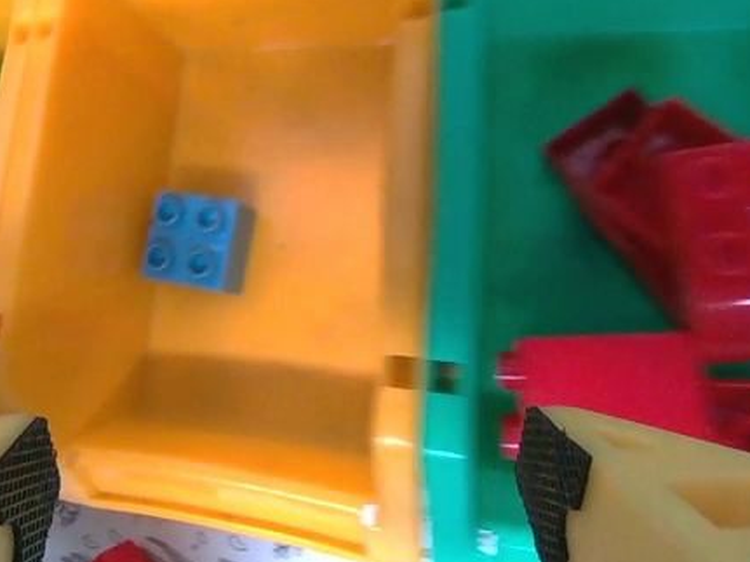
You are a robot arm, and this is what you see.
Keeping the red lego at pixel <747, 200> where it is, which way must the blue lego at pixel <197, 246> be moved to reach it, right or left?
right

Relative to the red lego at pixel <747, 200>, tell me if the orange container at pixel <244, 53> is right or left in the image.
left

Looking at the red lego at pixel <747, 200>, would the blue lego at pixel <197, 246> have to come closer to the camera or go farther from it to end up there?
closer

